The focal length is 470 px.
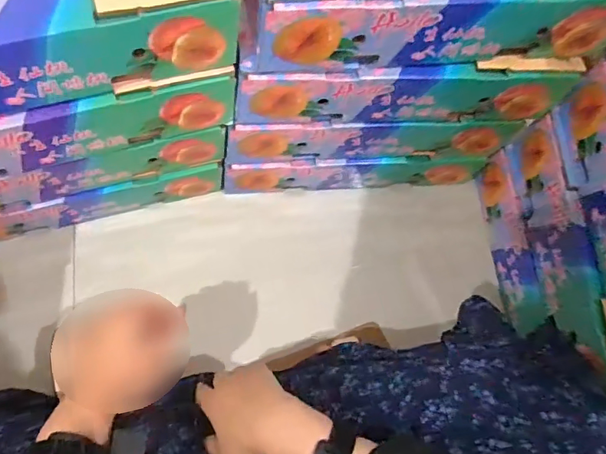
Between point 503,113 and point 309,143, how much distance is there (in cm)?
24.4

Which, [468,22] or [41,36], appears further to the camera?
[468,22]

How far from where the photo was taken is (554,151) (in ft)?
2.161

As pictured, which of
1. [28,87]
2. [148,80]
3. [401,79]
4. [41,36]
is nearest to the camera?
[41,36]

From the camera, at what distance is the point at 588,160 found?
0.603 metres

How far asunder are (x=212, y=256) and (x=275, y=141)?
8.74 inches

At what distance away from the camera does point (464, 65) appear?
0.551m

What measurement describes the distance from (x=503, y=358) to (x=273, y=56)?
357 mm

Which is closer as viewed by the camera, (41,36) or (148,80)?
(41,36)

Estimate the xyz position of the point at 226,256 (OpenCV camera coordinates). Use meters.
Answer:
(-0.124, 0.045, 0.735)

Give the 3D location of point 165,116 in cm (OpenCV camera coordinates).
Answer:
(-16.0, -12.6, 51.9)

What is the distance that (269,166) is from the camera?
2.236 ft

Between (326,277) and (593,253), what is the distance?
326 mm

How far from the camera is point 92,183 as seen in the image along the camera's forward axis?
595 mm

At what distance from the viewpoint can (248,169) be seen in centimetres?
68.3

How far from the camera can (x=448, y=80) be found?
55.4 centimetres

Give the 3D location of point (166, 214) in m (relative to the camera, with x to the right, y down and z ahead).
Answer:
(-0.224, -0.021, 0.737)

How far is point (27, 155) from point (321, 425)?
40.6 centimetres

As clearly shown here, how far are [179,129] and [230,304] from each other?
256 mm

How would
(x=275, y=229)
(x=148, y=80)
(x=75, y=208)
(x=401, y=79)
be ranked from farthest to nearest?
(x=275, y=229) → (x=75, y=208) → (x=401, y=79) → (x=148, y=80)

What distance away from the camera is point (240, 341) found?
2.178 feet

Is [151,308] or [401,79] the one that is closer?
[151,308]

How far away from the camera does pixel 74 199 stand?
619 mm
